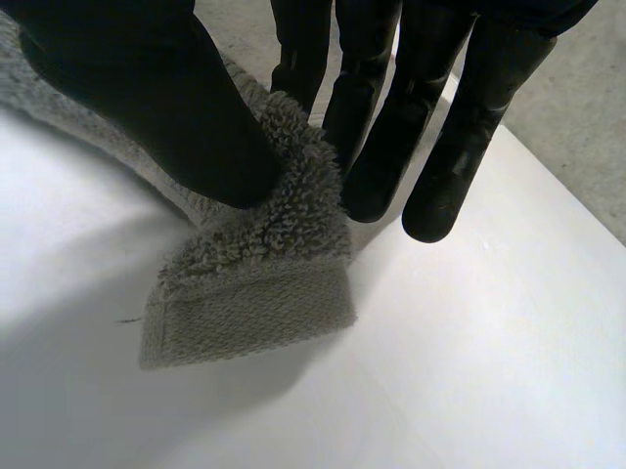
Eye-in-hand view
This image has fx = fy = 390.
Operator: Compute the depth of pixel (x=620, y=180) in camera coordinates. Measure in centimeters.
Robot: Roughly 53.0 cm.
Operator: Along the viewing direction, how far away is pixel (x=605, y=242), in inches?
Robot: Roughly 19.9 in.
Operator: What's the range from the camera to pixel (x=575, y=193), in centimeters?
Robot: Roughly 56.5 cm.
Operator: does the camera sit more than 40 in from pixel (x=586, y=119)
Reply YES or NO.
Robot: NO.
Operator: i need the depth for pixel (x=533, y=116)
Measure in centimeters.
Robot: Roughly 56.4 cm.
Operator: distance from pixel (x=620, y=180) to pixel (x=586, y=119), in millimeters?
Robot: Roughly 97 mm.
